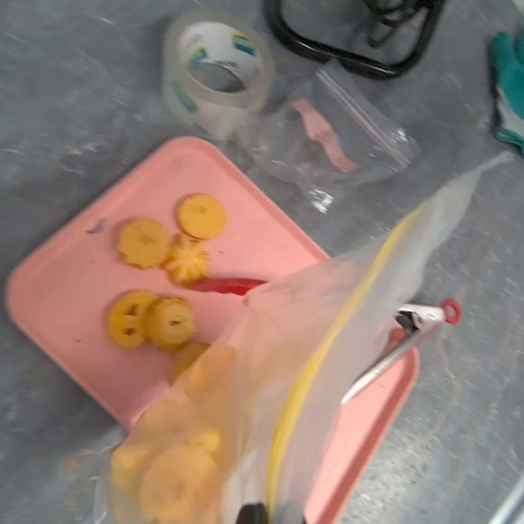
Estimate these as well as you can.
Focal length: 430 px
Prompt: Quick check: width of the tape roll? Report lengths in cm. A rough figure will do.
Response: 10 cm.

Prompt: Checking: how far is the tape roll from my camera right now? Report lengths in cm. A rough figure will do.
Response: 43 cm.

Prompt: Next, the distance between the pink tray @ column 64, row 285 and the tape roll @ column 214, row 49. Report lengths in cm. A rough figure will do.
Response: 26 cm.

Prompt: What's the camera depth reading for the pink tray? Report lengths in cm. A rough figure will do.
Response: 34 cm.

